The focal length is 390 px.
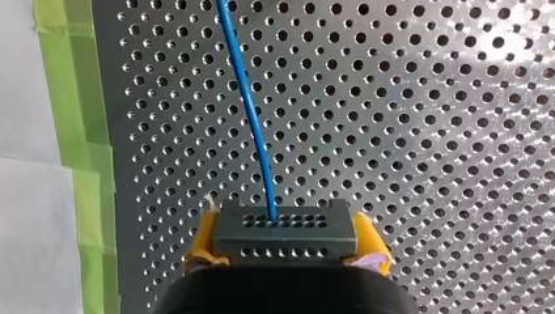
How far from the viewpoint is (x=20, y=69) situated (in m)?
0.343

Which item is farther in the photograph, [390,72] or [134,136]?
[134,136]

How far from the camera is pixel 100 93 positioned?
0.342 m

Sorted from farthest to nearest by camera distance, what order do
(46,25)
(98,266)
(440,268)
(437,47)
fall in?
(98,266) → (440,268) → (46,25) → (437,47)

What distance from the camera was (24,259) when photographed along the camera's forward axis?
420mm

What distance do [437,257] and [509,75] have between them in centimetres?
16.4

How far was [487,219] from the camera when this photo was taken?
1.115 ft

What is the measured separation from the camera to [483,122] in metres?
0.314

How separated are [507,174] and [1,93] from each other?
1.448ft

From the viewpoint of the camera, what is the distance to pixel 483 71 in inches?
11.80

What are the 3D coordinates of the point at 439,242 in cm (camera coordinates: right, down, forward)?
(14.2, 6.6, 35.1)

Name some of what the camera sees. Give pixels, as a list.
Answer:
- grey connector [286,229]
- blue cable [250,105]

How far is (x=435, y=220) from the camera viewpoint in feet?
1.129

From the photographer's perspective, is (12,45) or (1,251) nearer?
(12,45)

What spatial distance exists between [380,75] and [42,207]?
1.122 feet

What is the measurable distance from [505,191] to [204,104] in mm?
262

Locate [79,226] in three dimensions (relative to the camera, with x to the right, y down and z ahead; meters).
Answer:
(-0.198, 0.058, 0.391)

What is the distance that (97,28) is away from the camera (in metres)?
0.323
